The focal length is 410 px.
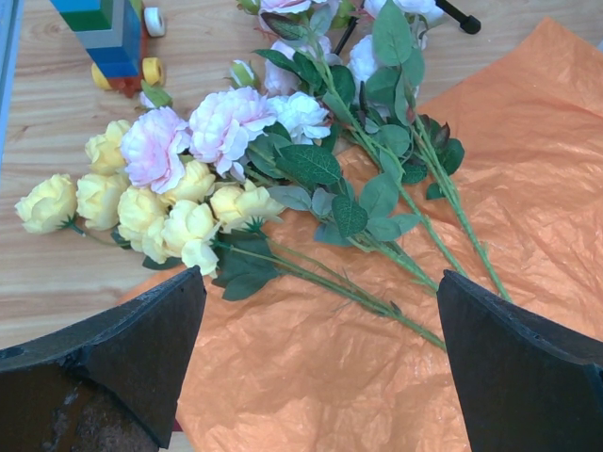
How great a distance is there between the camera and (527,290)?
0.348 m

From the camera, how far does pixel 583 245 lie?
35.6 centimetres

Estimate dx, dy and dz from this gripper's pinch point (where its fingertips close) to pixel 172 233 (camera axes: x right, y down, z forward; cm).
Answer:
(-10.2, -1.4, 15.8)

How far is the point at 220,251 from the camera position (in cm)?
33.8

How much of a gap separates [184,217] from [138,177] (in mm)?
52

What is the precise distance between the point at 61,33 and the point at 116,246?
0.256 m

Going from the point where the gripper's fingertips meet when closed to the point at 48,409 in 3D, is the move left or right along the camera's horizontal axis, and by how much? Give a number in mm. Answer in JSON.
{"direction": "left", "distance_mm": 47}

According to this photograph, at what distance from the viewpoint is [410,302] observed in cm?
35.2

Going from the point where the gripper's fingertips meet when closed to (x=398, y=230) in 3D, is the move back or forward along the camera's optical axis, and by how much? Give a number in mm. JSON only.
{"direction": "forward", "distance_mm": 161}

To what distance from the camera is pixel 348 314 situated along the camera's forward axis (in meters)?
0.350

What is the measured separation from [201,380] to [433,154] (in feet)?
0.918

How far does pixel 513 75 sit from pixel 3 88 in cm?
57.1

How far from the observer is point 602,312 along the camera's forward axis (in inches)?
13.53

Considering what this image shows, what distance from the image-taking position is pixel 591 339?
0.082 meters

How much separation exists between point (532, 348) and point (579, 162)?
0.371 metres

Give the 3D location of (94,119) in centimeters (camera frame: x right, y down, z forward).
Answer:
(-20.6, -10.7, 41.6)

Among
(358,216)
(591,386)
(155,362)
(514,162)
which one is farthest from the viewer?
(514,162)

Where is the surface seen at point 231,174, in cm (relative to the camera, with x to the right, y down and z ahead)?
(-5.8, -4.3, 34.5)

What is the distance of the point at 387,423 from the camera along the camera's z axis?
319 mm

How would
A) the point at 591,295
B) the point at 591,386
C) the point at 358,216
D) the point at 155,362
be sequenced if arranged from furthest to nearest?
the point at 591,295 → the point at 358,216 → the point at 155,362 → the point at 591,386

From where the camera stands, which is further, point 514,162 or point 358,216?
point 514,162

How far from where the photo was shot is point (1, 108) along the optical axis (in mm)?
474

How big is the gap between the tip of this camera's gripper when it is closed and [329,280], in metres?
0.211

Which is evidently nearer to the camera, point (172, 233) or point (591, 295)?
point (172, 233)

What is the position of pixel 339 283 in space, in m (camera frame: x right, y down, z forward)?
(0.034, 0.051, 0.356)

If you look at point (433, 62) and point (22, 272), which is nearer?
point (22, 272)

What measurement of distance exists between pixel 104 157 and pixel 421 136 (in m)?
0.275
